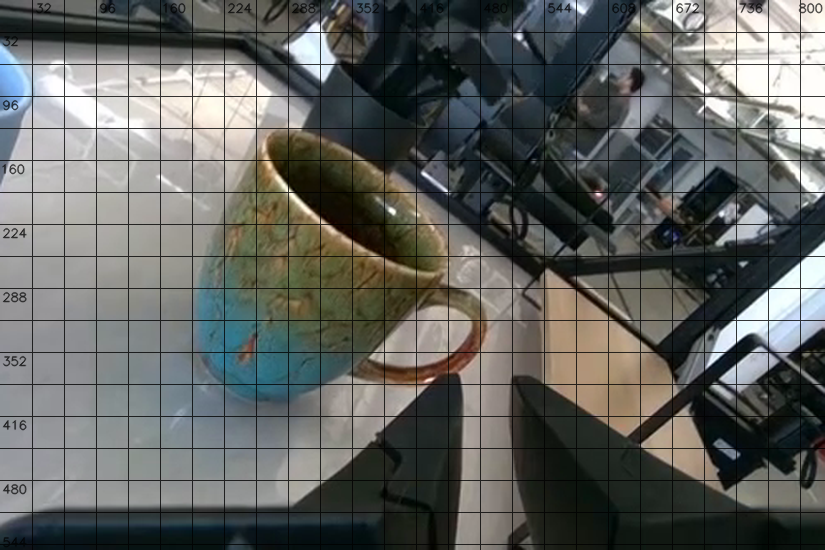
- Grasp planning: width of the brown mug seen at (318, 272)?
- roughly 117mm
